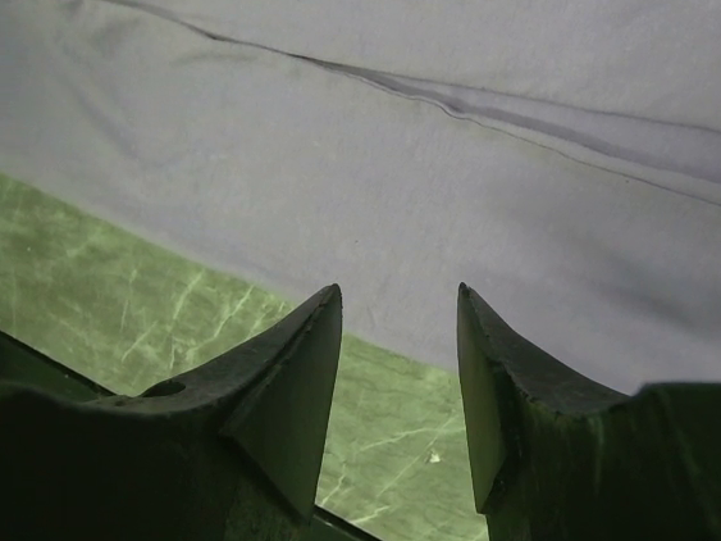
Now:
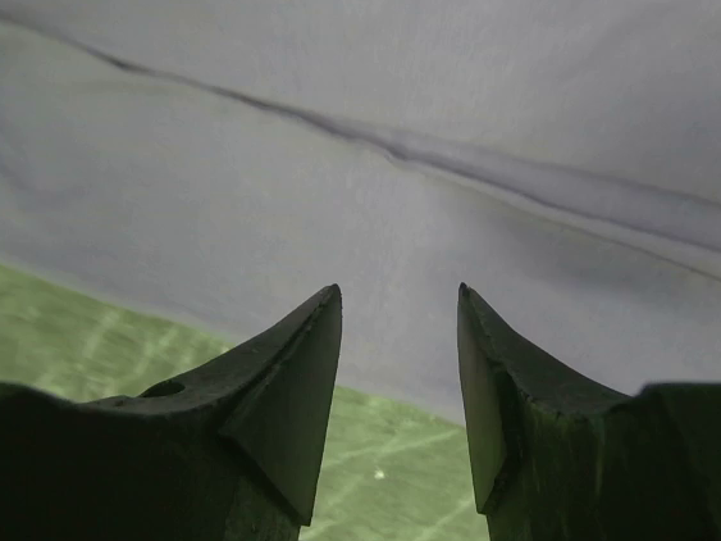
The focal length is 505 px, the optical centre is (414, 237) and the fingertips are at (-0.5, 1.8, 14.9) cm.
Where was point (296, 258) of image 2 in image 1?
[358, 218]
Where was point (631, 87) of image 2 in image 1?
[703, 23]
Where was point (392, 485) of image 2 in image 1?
[448, 472]
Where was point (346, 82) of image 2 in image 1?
[407, 40]
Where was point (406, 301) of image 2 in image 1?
[463, 264]
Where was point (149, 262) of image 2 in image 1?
[229, 223]
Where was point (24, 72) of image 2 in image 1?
[139, 50]
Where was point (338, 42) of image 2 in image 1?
[400, 1]
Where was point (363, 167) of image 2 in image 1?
[422, 124]
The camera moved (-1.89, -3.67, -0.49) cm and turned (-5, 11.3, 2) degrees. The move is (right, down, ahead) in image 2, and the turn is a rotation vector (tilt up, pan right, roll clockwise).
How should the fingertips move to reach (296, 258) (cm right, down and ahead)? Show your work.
In image 1: (358, 218)
Lens distortion: small
With the camera's turn undone = (358, 218) rotated by (5, -11.3, -2) degrees = (251, 176)
Disparity in y = 176 − 258 = -82 px
Pixels from centre = 176 − 237 = -61 px
Depth = (focal length × move down − pixels from centre × move ahead) ÷ disparity = (505 × (-3.67) − (-61) × (-0.49)) ÷ (-82) = (-1853.35 − 29.89) ÷ (-82) = -1883.24 ÷ (-82) = 23.0 cm
Right of the camera = (x − centre x) × depth ÷ focal length = (296 − 414) × 23.0 ÷ 505 = -5.4 cm
Down from the camera = (y − centre y) × depth ÷ focal length = (258 − 237) × 23.0 ÷ 505 = 1.0 cm
From the fingertips = (right, down, depth) − fingertips = (-5.4, 1.0, 23.0) − (-0.5, 1.8, 14.9) = (-4.9, -0.8, 8.1) cm
Between the fingers? no
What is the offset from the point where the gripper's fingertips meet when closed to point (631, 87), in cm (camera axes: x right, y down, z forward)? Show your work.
In image 1: (703, 23)
Lens distortion: small
With the camera's turn undone = (703, 23) rotated by (5, -11.3, -2) degrees = (584, -18)
Disparity in y = -18 − 87 = -105 px
Pixels from centre = -18 − 237 = -255 px
Depth = (focal length × move down − pixels from centre × move ahead) ÷ disparity = (505 × (-3.67) − (-255) × (-0.49)) ÷ (-105) = (-1853.35 − 124.95) ÷ (-105) = -1978.3 ÷ (-105) = 18.8 cm
Right of the camera = (x − centre x) × depth ÷ focal length = (631 − 414) × 18.8 ÷ 505 = 8.1 cm
Down from the camera = (y − centre y) × depth ÷ focal length = (87 − 237) × 18.8 ÷ 505 = -5.6 cm
From the fingertips = (right, down, depth) − fingertips = (8.1, -5.6, 18.8) − (-0.5, 1.8, 14.9) = (8.6, -7.4, 3.9) cm
Between the fingers? no
